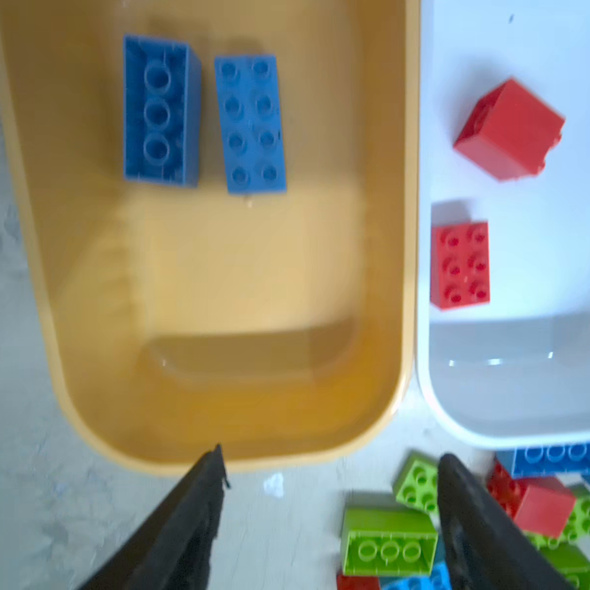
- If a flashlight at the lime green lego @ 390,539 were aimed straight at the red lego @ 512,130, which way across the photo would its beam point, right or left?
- right
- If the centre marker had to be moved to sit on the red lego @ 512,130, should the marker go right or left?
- right
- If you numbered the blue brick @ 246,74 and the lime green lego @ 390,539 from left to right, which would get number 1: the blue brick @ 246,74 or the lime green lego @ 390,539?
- the blue brick
